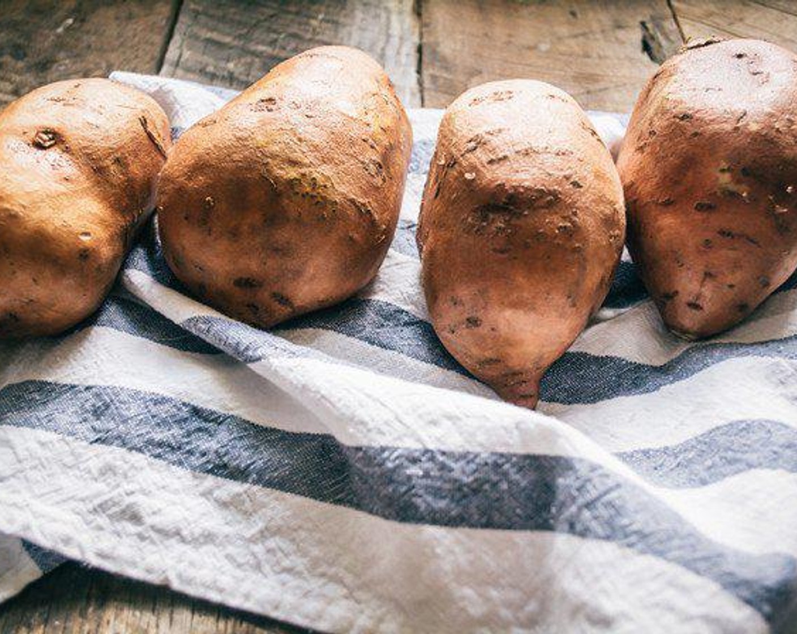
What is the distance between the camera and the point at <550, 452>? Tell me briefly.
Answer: Roughly 41.8 cm.
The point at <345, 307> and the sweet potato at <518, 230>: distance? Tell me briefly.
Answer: About 9.4 cm.
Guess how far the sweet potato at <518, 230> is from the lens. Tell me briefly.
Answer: Roughly 44.0 cm.
